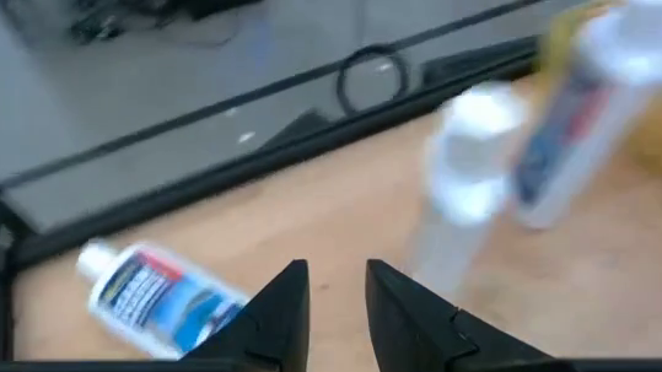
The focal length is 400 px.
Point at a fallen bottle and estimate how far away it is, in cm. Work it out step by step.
Position in the image: (157, 300)
Edges: (127, 340), (177, 254)
Apparent span = √((177 − 127)² + (340 − 254)²) = 99 px
True span ≈ 7.1 cm
Distance = focal length × true span / apparent span = 400 × 7.1 / 99 = 28.7 cm
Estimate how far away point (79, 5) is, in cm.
236.1
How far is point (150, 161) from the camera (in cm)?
160.3
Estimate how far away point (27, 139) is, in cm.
173.8
